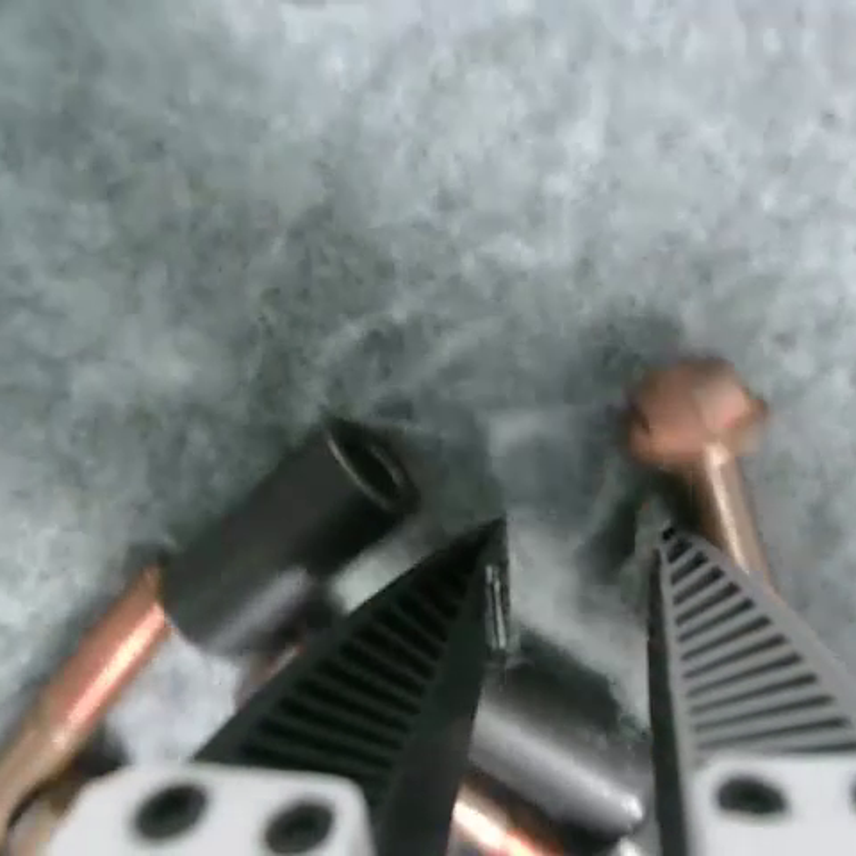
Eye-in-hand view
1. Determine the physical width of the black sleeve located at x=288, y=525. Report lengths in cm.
~1.5 cm
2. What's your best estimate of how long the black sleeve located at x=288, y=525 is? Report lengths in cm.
~3.8 cm
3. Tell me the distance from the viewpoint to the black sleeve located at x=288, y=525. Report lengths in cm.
~10.3 cm
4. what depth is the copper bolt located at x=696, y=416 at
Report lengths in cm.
~10.9 cm
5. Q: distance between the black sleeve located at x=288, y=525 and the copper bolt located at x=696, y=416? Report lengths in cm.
~5.5 cm
